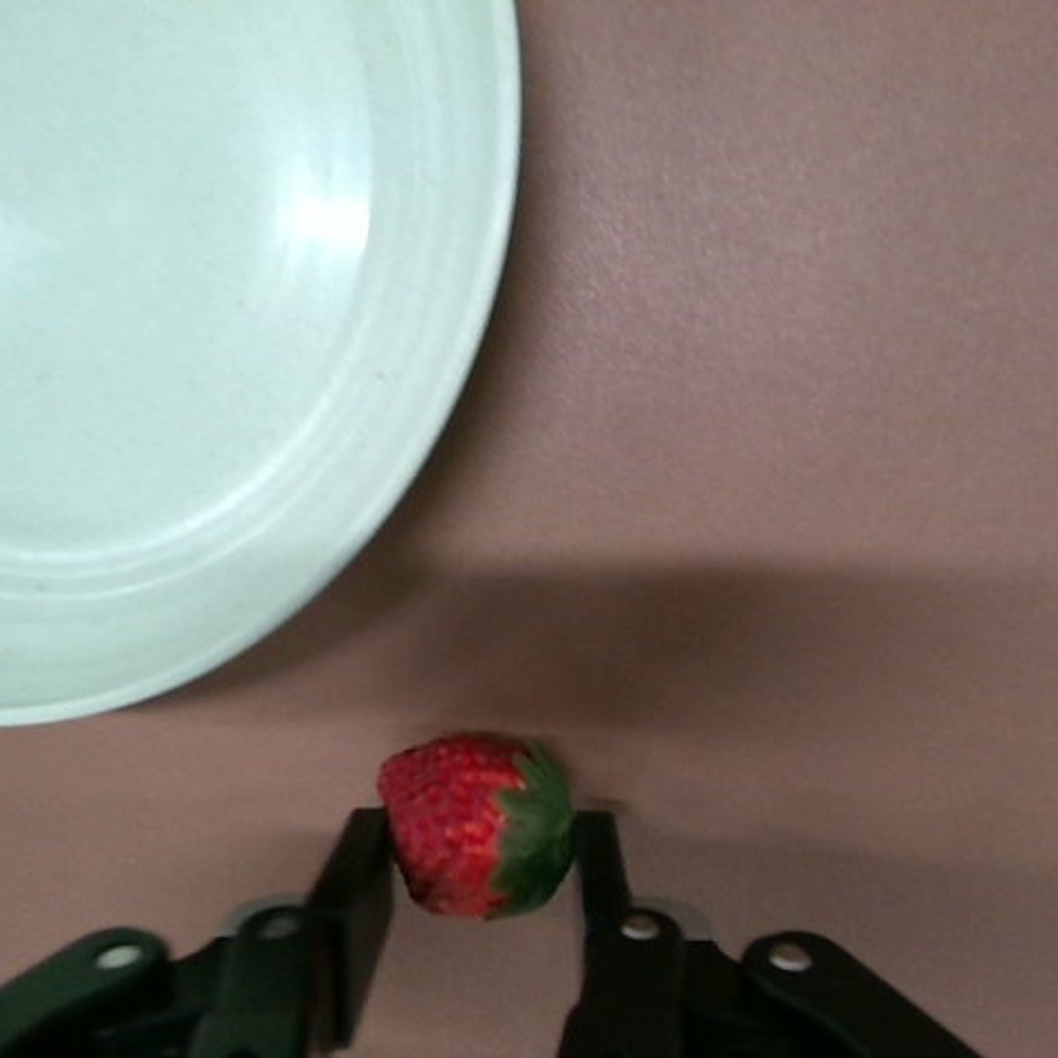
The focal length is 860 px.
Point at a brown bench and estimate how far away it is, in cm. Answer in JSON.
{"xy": [880, 373], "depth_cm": 14.7}
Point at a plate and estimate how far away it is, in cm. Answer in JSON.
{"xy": [153, 640], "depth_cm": 15.0}
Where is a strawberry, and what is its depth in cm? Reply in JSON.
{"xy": [472, 825], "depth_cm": 14.2}
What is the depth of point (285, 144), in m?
0.150
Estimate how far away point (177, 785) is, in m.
0.173
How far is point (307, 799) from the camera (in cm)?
17.0
